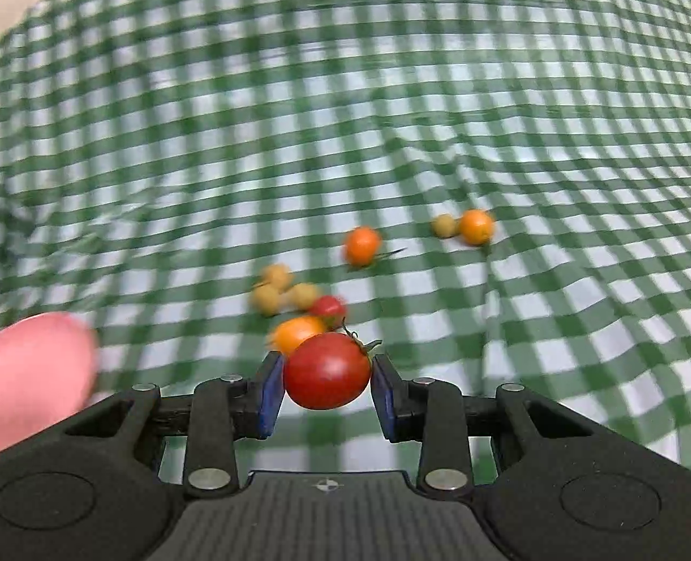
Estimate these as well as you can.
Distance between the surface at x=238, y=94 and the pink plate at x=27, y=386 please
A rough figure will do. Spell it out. fifty centimetres
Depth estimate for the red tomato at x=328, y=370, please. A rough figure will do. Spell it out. twelve centimetres
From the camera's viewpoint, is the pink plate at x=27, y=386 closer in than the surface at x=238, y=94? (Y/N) Y
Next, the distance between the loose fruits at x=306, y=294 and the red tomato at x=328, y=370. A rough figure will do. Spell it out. twenty-three centimetres
